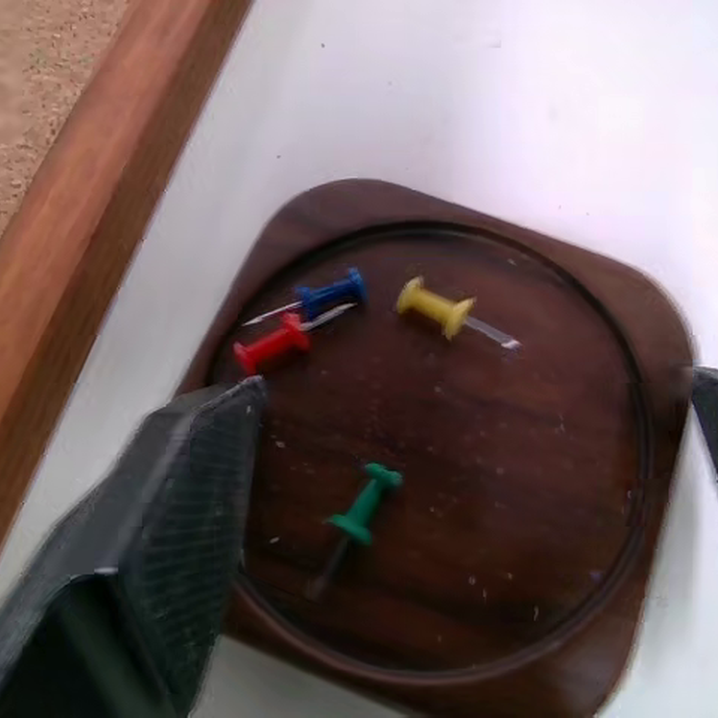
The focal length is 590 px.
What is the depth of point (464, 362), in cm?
11.9
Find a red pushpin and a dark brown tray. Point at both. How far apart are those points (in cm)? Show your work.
Red pushpin: pixel (290, 337), depth ≈ 11.6 cm
Dark brown tray: pixel (492, 597), depth ≈ 10.4 cm
Difference across the image ≈ 6.0 cm
Depth difference = 11.6 - 10.4 = 1.2 cm
Straight-line distance = √(difference across the image² + depth difference²) = √(6.0² + 1.2²) = 6.1 cm
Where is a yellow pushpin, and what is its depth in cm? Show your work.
Location: (450, 313)
Edges: (401, 294), (518, 341)
Span in the image = √((518 - 401)² + (341 - 294)²) = 126 px
Real span ≈ 2.6 cm
Depth = focal length · real span / span in the image = 590 · 2.6 / 126 = 12.2 cm
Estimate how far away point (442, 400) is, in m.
0.116
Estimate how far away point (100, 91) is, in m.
0.136
